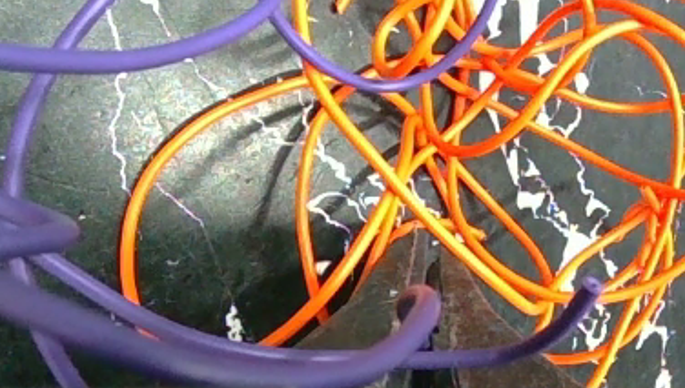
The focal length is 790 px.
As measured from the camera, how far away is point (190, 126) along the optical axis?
12.5 centimetres

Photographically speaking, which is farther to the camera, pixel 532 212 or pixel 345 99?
pixel 532 212

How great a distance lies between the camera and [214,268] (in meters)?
0.132

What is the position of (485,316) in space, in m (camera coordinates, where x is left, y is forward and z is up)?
(-0.019, 0.102, -0.016)

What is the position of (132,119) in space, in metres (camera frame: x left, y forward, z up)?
(0.031, 0.120, 0.011)

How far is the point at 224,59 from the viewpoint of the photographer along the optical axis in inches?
4.95

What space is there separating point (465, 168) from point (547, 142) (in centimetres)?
2.4

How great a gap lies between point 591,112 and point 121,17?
10.4cm

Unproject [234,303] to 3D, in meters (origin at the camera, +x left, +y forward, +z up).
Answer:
(0.017, 0.135, -0.018)

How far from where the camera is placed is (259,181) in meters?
0.133

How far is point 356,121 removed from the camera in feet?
0.456

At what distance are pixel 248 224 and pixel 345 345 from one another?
1.70 inches

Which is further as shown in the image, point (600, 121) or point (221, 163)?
point (600, 121)

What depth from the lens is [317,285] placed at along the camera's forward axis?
13.8 centimetres

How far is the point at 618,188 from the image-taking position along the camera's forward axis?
0.593 ft

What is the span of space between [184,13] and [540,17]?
0.244ft

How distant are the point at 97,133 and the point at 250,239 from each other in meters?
0.030

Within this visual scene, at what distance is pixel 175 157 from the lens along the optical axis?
0.125 m

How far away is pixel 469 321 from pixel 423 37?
4.7 cm

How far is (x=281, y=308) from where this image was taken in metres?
0.140
